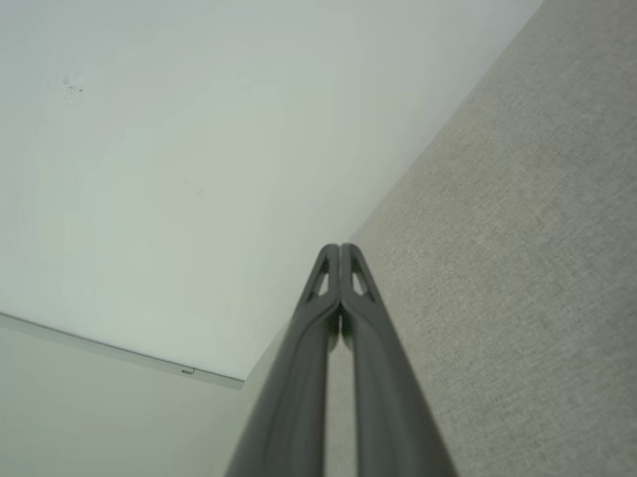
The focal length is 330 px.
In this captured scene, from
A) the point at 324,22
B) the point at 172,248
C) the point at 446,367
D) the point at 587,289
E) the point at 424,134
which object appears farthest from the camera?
the point at 172,248

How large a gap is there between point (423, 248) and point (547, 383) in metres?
0.154

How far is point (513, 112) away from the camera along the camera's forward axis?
0.261 m

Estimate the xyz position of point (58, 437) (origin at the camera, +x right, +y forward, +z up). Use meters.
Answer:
(-0.640, 0.799, -0.491)

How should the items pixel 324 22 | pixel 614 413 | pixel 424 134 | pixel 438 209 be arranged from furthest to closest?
1. pixel 424 134
2. pixel 324 22
3. pixel 438 209
4. pixel 614 413

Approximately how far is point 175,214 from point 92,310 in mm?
446

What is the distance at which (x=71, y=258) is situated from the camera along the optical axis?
0.789 meters

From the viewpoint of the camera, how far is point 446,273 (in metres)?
0.248

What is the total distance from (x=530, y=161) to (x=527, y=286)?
3.76 inches

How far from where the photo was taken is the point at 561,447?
0.138m

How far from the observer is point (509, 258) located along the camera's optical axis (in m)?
0.201

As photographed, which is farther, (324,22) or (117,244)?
(117,244)

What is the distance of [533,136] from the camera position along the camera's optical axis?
0.747ft

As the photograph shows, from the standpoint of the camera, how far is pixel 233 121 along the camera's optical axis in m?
0.575

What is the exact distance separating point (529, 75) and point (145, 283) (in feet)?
2.835

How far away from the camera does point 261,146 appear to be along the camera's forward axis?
1.960ft

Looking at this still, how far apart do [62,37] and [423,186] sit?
0.610 m

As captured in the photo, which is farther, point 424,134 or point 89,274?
point 89,274

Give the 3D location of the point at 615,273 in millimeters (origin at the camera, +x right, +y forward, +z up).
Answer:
(142, 144, -17)

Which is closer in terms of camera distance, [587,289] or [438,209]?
[587,289]

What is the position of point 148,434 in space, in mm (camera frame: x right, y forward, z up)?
(-461, 888, -532)

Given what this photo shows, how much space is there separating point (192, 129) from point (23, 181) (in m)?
0.398

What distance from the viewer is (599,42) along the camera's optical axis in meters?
0.206
